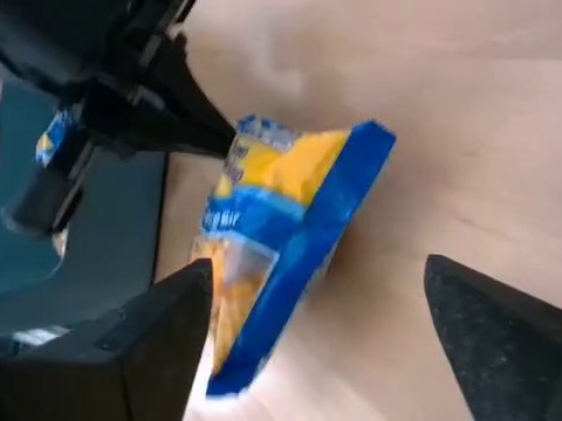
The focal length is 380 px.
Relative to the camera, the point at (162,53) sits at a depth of 0.202 m.
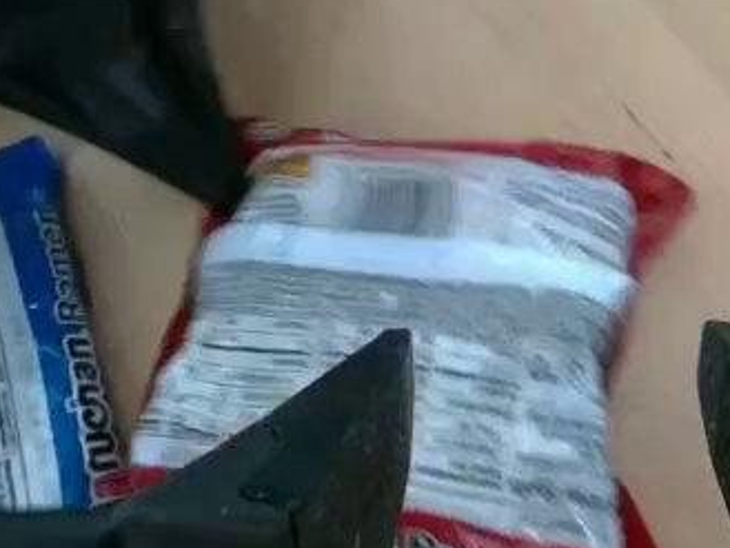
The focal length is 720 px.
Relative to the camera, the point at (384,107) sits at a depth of 0.225 m.
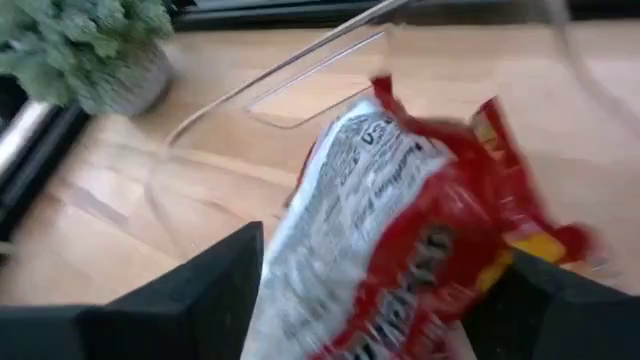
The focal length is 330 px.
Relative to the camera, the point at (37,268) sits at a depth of 0.320 m.
